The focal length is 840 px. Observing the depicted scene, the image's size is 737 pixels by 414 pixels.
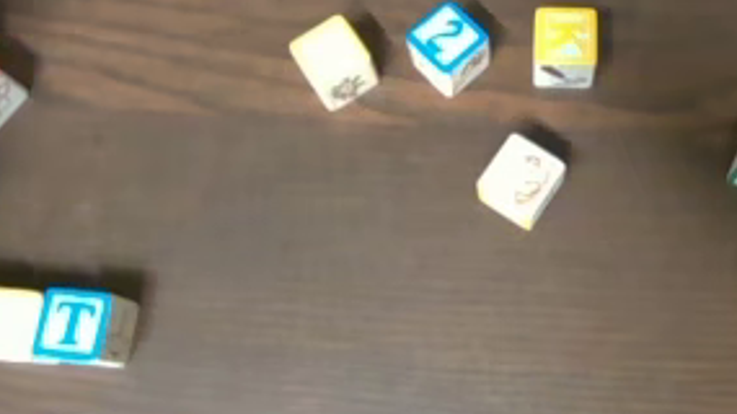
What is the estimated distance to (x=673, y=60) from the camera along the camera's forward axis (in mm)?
413

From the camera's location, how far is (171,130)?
1.469 feet

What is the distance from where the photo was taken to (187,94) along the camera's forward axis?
0.45 metres

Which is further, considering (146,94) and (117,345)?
(146,94)

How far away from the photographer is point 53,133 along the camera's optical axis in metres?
0.46

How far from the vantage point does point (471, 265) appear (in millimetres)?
404

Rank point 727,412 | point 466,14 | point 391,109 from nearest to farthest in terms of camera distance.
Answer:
point 727,412
point 466,14
point 391,109

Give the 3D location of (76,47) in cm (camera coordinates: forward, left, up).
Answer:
(46.8, 14.9, 8.4)

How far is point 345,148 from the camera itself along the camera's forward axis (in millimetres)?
430

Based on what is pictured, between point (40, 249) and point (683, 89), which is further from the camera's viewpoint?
point (40, 249)

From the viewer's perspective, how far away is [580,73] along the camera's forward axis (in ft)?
1.30

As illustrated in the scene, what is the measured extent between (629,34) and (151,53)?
250mm

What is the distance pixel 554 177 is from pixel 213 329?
0.18 meters

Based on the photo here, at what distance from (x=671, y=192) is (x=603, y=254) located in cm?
4.6

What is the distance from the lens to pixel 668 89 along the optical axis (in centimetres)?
41.0

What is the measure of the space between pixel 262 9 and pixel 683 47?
224 millimetres

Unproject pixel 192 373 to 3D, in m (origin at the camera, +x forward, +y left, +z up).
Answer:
(0.414, 0.079, -0.077)

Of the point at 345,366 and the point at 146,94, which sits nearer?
the point at 345,366

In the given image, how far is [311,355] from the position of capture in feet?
1.33

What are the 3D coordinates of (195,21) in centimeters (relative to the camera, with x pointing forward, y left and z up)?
(46.2, 8.9, 9.8)

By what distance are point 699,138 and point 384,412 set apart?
0.666ft

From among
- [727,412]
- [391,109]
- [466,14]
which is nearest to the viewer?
[727,412]

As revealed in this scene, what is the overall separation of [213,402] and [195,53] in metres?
0.18
